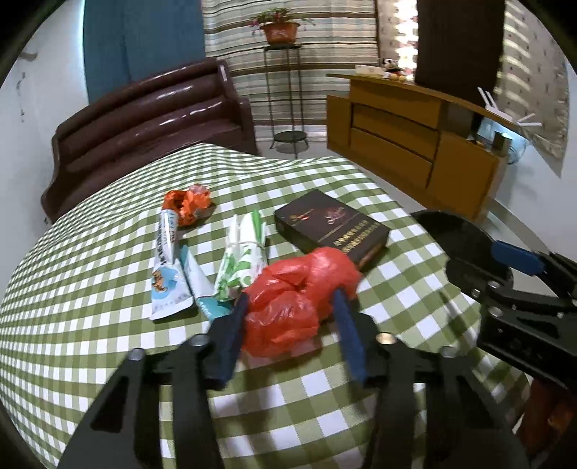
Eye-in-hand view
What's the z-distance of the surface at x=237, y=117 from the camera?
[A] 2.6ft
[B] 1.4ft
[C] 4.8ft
C
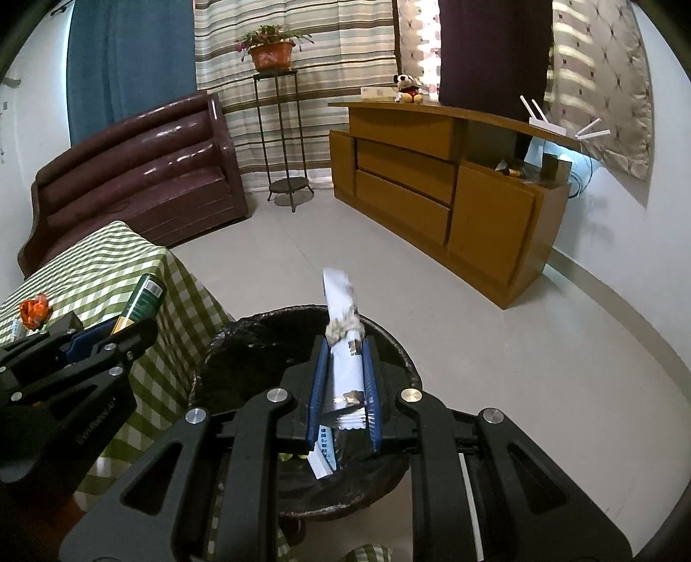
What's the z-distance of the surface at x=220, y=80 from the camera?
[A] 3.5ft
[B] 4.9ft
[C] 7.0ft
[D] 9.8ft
B
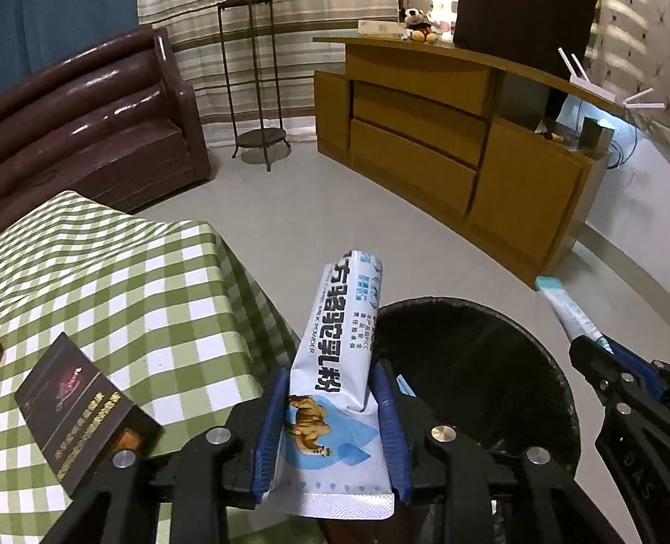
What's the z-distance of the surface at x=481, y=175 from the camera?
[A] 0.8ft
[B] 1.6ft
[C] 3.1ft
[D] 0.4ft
C
